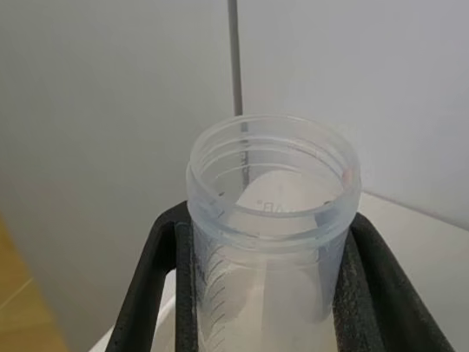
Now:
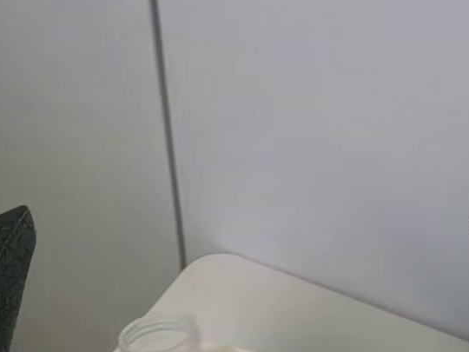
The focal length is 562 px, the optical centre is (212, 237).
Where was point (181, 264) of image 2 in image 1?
[240, 190]
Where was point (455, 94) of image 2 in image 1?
out of view
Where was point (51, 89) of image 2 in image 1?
out of view
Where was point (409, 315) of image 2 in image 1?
out of view
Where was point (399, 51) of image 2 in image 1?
out of view
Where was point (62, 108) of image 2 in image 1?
out of view
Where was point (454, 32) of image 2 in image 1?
out of view
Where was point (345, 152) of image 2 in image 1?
out of view
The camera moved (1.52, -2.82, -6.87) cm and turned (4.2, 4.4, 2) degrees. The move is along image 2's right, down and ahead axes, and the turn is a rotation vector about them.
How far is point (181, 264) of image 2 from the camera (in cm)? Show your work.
Same point in image 1: (240, 190)
Lens distortion: small
With the camera's turn undone = (240, 190) rotated by (-4.2, -4.4, -2) degrees = (196, 231)
Disparity in y = 231 − 264 = -33 px
Pixels from centre = 231 − 237 = -6 px
Depth = (focal length × move down − pixels from centre × move ahead) ÷ disparity = (562 × (-2.82) − (-6) × (-6.87)) ÷ (-33) = (-1584.84 − 41.22) ÷ (-33) = -1626.06 ÷ (-33) = 49.3 cm
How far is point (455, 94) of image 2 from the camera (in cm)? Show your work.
Same point in image 1: out of view, so can't triangulate
Depth ≈ 26.6 cm
